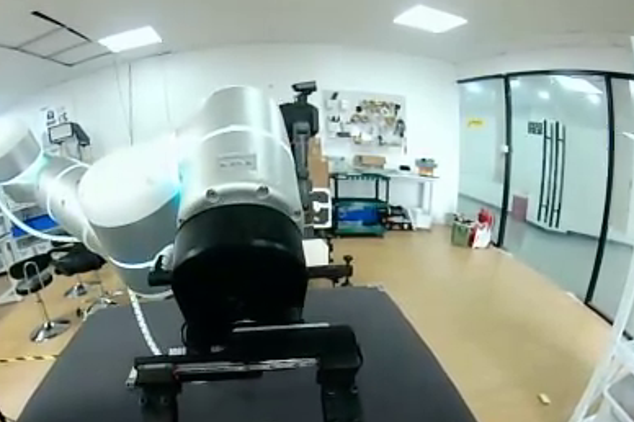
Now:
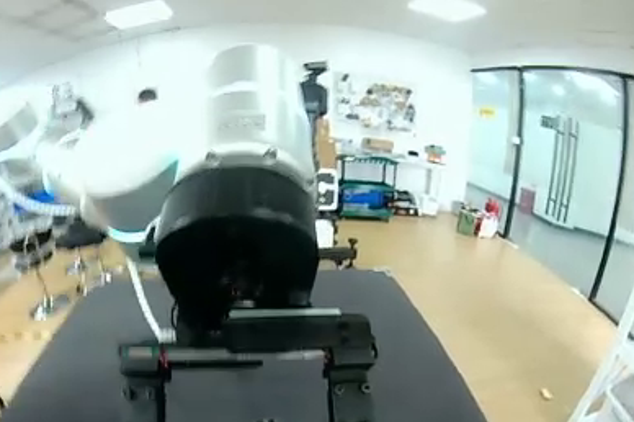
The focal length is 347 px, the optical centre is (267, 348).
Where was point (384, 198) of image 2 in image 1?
[378, 214]
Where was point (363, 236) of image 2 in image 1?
[358, 253]
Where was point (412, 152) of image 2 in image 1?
[404, 167]
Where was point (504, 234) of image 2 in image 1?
[497, 243]
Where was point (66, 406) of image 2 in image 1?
out of view
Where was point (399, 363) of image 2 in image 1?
[393, 375]
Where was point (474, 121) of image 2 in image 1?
[463, 132]
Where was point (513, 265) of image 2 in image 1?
[508, 274]
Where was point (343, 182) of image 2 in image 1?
[337, 200]
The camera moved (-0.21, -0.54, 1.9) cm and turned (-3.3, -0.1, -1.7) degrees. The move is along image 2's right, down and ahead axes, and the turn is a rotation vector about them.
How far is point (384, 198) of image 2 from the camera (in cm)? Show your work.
Match in image 1: (378, 214)
Lens distortion: too large to triangulate
Depth ~ 365.8 cm
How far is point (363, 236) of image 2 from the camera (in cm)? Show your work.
Match in image 1: (358, 253)
Lens distortion: too large to triangulate
Depth ~ 316.8 cm
